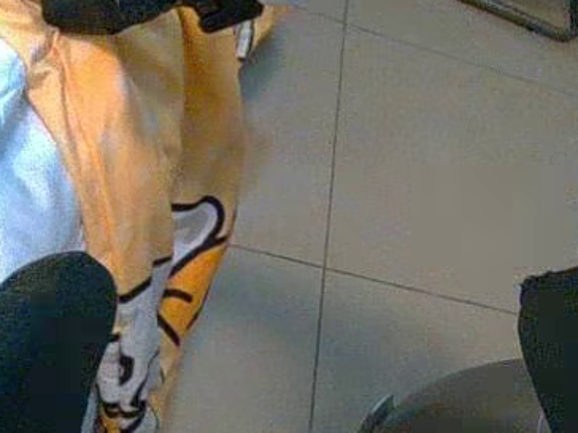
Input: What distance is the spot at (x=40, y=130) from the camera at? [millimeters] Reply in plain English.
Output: It's roughly 264 mm from the lens.
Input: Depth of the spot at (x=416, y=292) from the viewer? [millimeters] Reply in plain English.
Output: It's 948 mm away.
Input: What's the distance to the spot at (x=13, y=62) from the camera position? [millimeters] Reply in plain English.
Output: Maybe 251 mm.
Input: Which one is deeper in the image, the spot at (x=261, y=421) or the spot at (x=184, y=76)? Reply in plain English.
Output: The spot at (x=261, y=421) is further.
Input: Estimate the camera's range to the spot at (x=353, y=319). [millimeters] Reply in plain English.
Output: Looks like 897 mm.
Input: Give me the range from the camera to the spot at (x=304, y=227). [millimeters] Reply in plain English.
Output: The camera is 943 mm from the spot at (x=304, y=227).
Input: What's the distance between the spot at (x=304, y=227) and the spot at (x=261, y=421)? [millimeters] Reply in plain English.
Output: Estimated: 285 mm.
